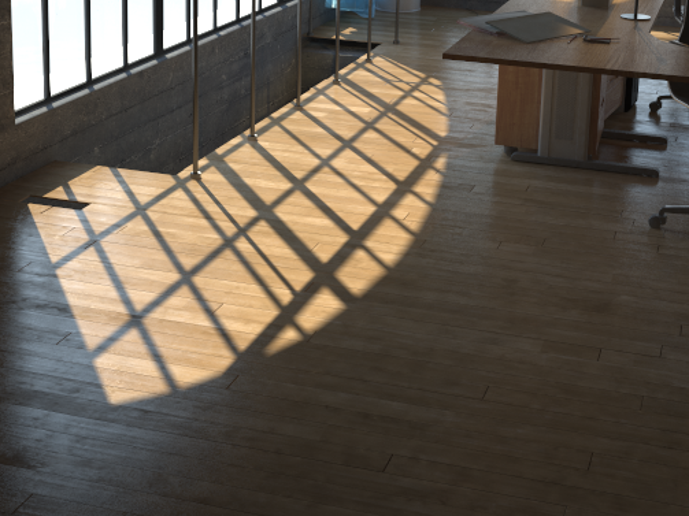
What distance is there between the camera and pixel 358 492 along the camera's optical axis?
2.73 meters

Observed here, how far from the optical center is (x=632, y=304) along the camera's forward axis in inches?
144

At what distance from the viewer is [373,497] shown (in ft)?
8.89

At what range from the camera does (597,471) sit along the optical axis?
2805 mm

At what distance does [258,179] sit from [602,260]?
4.60 ft

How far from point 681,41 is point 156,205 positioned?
1.93 m

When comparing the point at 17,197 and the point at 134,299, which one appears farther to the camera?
the point at 17,197

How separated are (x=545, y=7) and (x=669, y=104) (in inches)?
74.8

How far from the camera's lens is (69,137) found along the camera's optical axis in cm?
493

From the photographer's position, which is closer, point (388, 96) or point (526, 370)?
point (526, 370)

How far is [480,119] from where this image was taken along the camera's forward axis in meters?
5.55

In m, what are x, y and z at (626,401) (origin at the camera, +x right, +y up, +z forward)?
(0.71, -0.36, 3.10)

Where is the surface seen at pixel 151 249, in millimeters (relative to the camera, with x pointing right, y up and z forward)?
(-620, 33, 3999)

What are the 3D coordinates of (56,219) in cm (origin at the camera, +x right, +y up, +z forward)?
(-98, 14, 424)

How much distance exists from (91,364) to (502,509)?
1.18 metres

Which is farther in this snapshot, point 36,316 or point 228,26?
point 228,26

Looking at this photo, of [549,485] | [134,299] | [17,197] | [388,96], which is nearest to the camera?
[549,485]

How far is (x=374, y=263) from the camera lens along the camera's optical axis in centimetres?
392

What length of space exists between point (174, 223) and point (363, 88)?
82.0 inches

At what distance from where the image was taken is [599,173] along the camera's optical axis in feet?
15.8

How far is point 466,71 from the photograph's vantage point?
645 centimetres

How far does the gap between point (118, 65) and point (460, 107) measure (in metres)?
19.5

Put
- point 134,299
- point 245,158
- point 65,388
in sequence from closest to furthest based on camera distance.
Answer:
point 65,388 < point 134,299 < point 245,158
